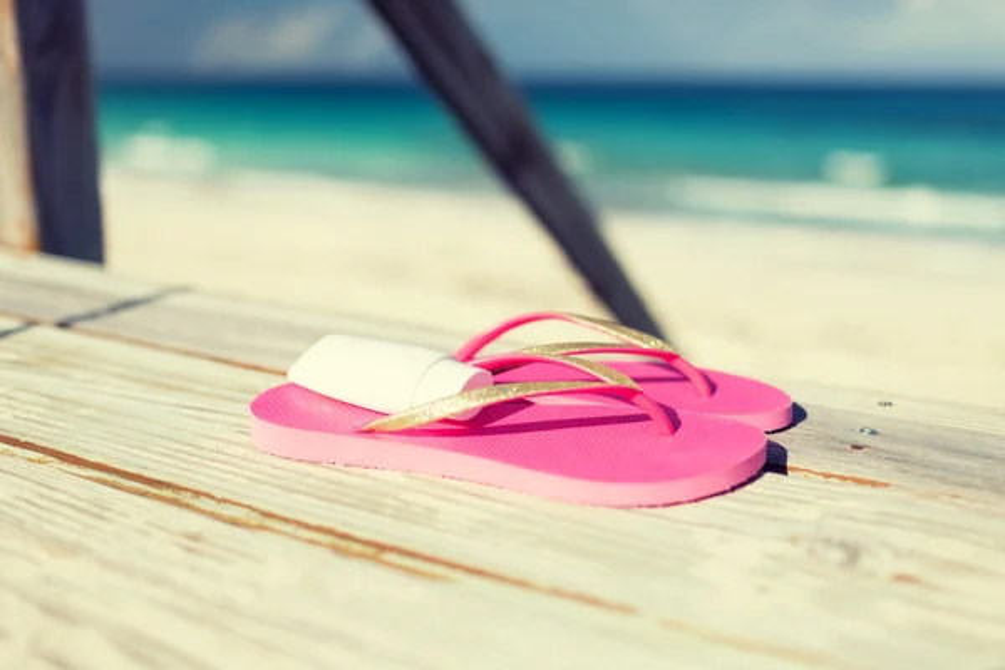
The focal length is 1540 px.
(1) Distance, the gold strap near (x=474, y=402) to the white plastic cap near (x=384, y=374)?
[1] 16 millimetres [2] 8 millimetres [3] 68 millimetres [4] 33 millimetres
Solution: [3] 68 millimetres
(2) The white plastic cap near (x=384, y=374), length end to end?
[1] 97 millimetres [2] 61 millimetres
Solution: [1] 97 millimetres
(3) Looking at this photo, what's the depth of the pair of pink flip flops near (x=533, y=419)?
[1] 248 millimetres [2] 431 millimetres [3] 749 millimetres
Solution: [3] 749 millimetres
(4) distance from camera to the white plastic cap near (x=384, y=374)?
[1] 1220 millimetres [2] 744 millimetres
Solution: [2] 744 millimetres
